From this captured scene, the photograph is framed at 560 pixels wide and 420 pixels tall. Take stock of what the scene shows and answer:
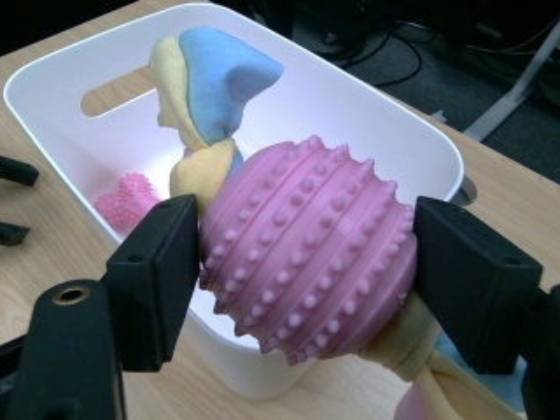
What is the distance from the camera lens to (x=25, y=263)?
0.32 metres

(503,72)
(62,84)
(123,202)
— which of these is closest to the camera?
(62,84)

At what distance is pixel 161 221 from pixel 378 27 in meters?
1.89

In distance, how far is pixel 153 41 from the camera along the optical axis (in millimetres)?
304

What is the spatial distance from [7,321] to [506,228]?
45.1 cm

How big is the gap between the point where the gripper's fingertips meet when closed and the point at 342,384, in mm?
213

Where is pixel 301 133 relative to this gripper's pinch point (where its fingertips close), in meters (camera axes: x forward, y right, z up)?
(0.215, 0.012, 0.072)

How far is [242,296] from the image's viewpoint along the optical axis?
0.255 ft

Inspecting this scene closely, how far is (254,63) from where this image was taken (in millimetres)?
92

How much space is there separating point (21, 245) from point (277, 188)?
34.5 centimetres

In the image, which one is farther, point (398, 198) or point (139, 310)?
point (398, 198)

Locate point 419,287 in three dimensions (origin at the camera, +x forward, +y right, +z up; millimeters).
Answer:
(85, 31, -17)

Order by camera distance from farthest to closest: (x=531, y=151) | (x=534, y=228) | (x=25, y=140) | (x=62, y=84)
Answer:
(x=531, y=151) > (x=25, y=140) > (x=534, y=228) > (x=62, y=84)

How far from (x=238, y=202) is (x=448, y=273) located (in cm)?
4.4

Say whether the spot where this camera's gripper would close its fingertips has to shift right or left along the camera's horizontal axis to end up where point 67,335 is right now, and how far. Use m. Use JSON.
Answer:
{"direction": "left", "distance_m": 0.037}

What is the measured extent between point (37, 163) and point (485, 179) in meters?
0.47

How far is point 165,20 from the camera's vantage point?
30.0 centimetres

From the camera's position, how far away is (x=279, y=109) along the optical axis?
0.33 metres

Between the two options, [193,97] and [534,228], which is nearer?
[193,97]

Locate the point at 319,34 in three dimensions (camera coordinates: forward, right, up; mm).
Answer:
(1720, 178, 797)

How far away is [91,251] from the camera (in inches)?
13.14

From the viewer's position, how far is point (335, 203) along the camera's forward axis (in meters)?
0.07

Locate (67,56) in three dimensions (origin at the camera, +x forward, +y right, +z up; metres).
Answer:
(0.267, -0.151, 0.109)

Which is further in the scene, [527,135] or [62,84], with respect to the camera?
[527,135]

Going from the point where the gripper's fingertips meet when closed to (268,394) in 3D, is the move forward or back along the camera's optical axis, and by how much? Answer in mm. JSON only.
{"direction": "forward", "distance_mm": 136}

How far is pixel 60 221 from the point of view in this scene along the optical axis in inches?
13.78

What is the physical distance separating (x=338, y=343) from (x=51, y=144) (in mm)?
286
